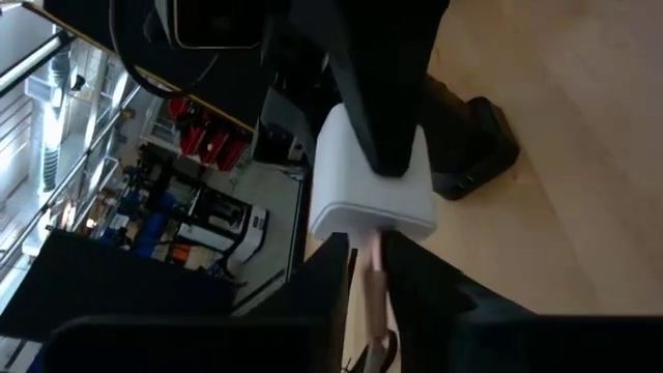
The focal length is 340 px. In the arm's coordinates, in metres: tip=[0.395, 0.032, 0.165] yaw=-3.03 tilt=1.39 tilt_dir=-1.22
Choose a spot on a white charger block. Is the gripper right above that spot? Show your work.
White charger block: pixel (363, 201)
Where the gripper would land: (365, 248)
Error right in the image ≈ 0.014 m
Error up in the image ≈ 0.001 m
Image right, in the arm's axes = (cos(yaw), sin(yaw)) = (cos(-3.03), sin(-3.03)) = (-0.994, -0.111)
Image up, in the arm's axes = (-sin(yaw), cos(yaw)) = (0.111, -0.994)
Move = error right * image right + error up * image up = 0.014 * (-0.994, -0.111) + 0.001 * (0.111, -0.994) = (-0.014, -0.003) m
Target = tip + move = (0.395, 0.032) + (-0.014, -0.003) = (0.381, 0.029) m
Length of the move = sqrt((-0.014)^2 + (-0.003)^2) = 0.014 m
Lined up (within 0.02 m)? 0.014 < 0.02, so yes
